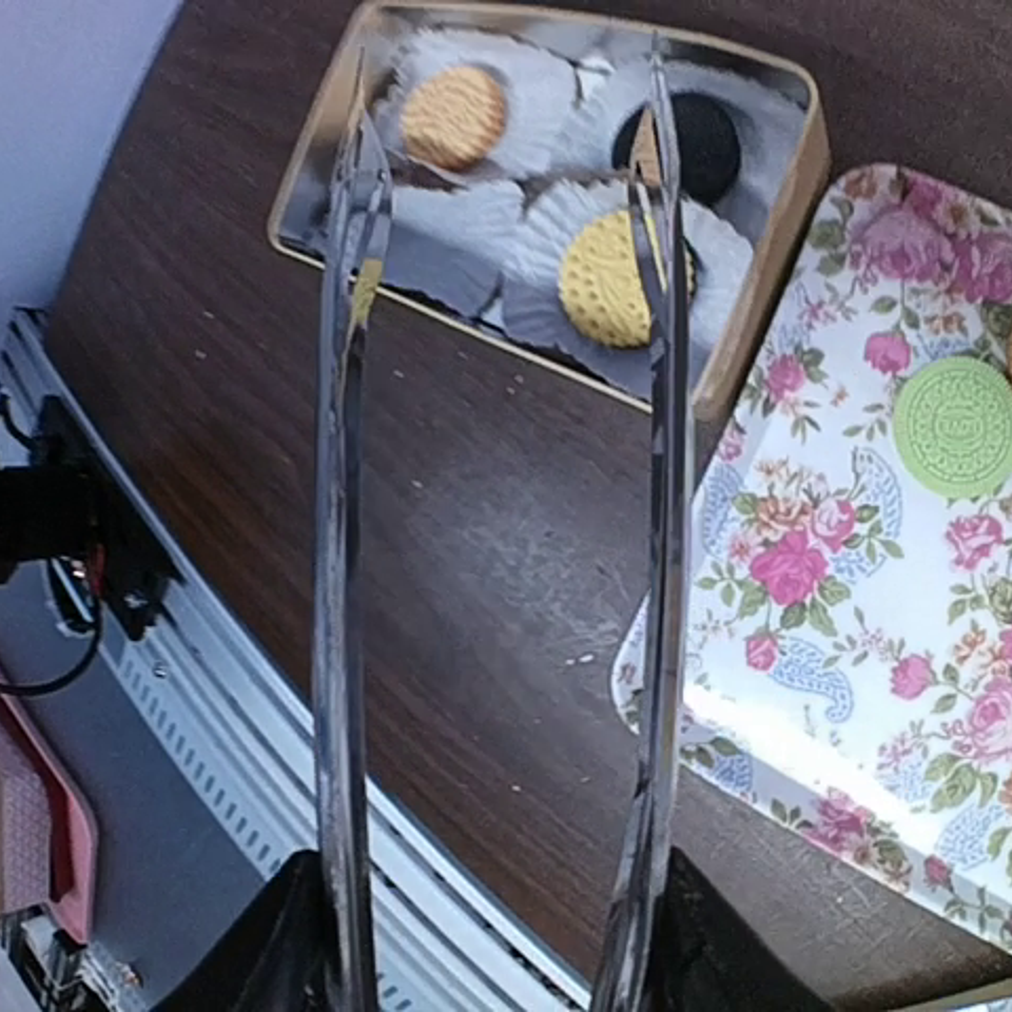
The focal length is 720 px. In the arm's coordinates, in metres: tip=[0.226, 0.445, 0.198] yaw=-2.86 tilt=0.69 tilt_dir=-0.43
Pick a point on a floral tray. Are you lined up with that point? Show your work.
Floral tray: at (913, 675)
Going straight down, the gripper lands at: (744, 659)
Offset right in the image ≈ 0.060 m
Offset up in the image ≈ -0.004 m
Image right, in the arm's axes = (cos(yaw), sin(yaw)) = (cos(-2.86), sin(-2.86)) = (-0.961, -0.278)
Image up, in the arm's axes = (-sin(yaw), cos(yaw)) = (0.278, -0.961)
Move = offset right * image right + offset up * image up = 0.060 * (-0.961, -0.278) + (-0.004) * (0.278, -0.961) = (-0.059, -0.013) m
Goal = tip + move = (0.226, 0.445) + (-0.059, -0.013) = (0.167, 0.432) m
Length of the move = sqrt((-0.059)^2 + (-0.013)^2) = 0.060 m
Lined up (within 0.02 m)? 0.060 >= 0.02, so no
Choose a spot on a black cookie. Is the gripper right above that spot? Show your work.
Black cookie: at (707, 135)
Going straight down, the gripper lands at: (744, 659)
Offset right in the image ≈ 0.003 m
Offset up in the image ≈ 0.181 m
Image right, in the arm's axes = (cos(yaw), sin(yaw)) = (cos(-2.86), sin(-2.86)) = (-0.961, -0.278)
Image up, in the arm's axes = (-sin(yaw), cos(yaw)) = (0.278, -0.961)
Move = offset right * image right + offset up * image up = 0.003 * (-0.961, -0.278) + 0.181 * (0.278, -0.961) = (0.047, -0.175) m
Goal = tip + move = (0.226, 0.445) + (0.047, -0.175) = (0.273, 0.270) m
Length of the move = sqrt(0.047^2 + (-0.175)^2) = 0.181 m
Lined up (within 0.02 m)? 0.181 >= 0.02, so no
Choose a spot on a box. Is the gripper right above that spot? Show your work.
Box: at (378, 26)
Going straight down, the gripper lands at: (744, 659)
Offset right in the image ≈ -0.114 m
Offset up in the image ≈ 0.257 m
Image right, in the arm's axes = (cos(yaw), sin(yaw)) = (cos(-2.86), sin(-2.86)) = (-0.961, -0.278)
Image up, in the arm's axes = (-sin(yaw), cos(yaw)) = (0.278, -0.961)
Move = offset right * image right + offset up * image up = -0.114 * (-0.961, -0.278) + 0.257 * (0.278, -0.961) = (0.181, -0.215) m
Goal = tip + move = (0.226, 0.445) + (0.181, -0.215) = (0.407, 0.230) m
Length of the move = sqrt(0.181^2 + (-0.215)^2) = 0.281 m
Lined up (within 0.02 m)? 0.281 >= 0.02, so no
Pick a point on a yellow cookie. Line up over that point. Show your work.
Yellow cookie: at (454, 117)
Going straight down, the gripper lands at: (744, 659)
Offset right in the image ≈ -0.098 m
Offset up in the image ≈ 0.217 m
Image right, in the arm's axes = (cos(yaw), sin(yaw)) = (cos(-2.86), sin(-2.86)) = (-0.961, -0.278)
Image up, in the arm's axes = (-sin(yaw), cos(yaw)) = (0.278, -0.961)
Move = offset right * image right + offset up * image up = -0.098 * (-0.961, -0.278) + 0.217 * (0.278, -0.961) = (0.155, -0.181) m
Goal = tip + move = (0.226, 0.445) + (0.155, -0.181) = (0.381, 0.264) m
Length of the move = sqrt(0.155^2 + (-0.181)^2) = 0.238 m
Lined up before the move (within 0.02 m)? 0.238 >= 0.02, so no
